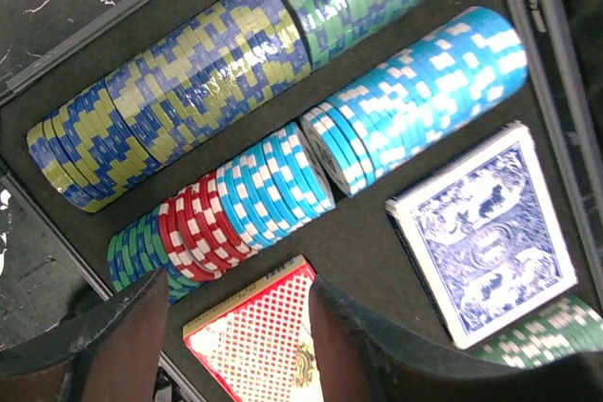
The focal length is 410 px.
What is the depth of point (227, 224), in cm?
15.9
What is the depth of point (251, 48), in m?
0.138
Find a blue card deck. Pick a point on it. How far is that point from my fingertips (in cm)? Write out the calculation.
Where the fingertips would meet: at (234, 281), depth: about 14.9 cm
Blue card deck: at (474, 216), depth: about 18.0 cm
Forward = object depth - fingertip depth = 18.0 - 14.9 = 3.1 cm
Right of the fingertips: about 10.5 cm
Down from the fingertips: about -2.5 cm
Total distance = sqrt(forward^2 + right^2 + down^2) = sqrt(3.1^2 + 10.5^2 + (-2.5)^2) = 11.2 cm
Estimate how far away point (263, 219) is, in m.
0.160
